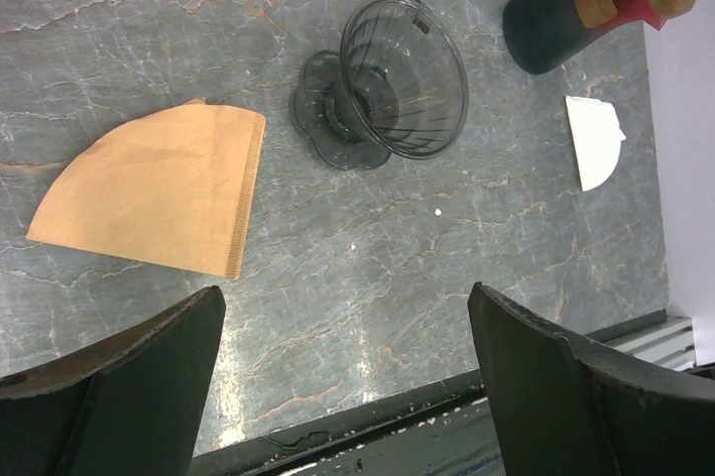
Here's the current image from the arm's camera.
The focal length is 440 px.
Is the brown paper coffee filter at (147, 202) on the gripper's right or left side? Left.
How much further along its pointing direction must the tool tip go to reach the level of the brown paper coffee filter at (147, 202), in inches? Approximately 4 in.
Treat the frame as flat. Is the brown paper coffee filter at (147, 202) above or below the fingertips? Above.
